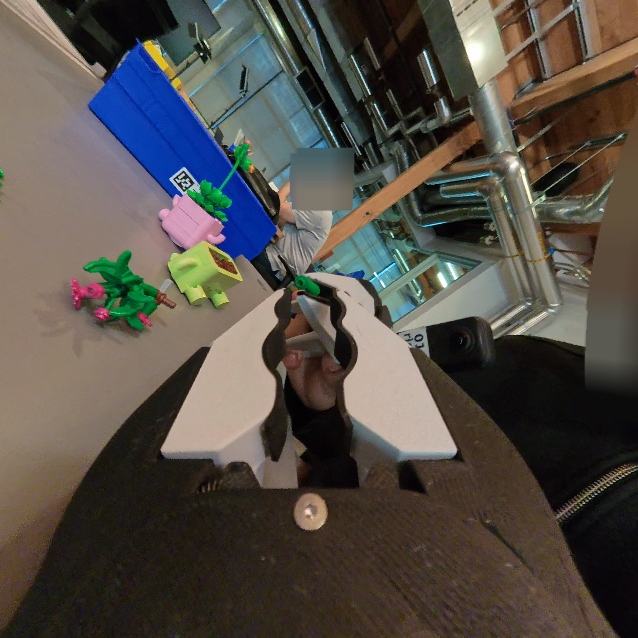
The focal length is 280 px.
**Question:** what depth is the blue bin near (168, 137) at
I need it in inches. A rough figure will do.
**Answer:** About 15 inches

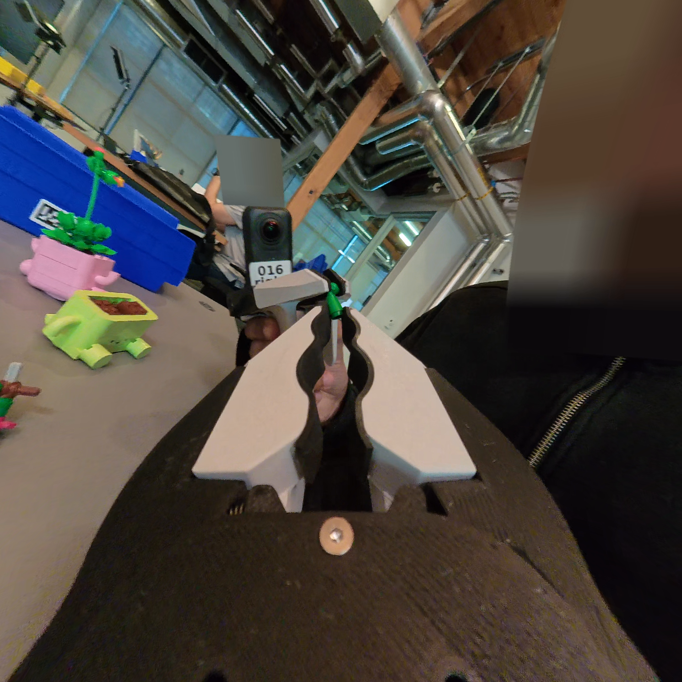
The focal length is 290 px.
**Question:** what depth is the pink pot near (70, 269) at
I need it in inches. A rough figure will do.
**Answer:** About 10 inches

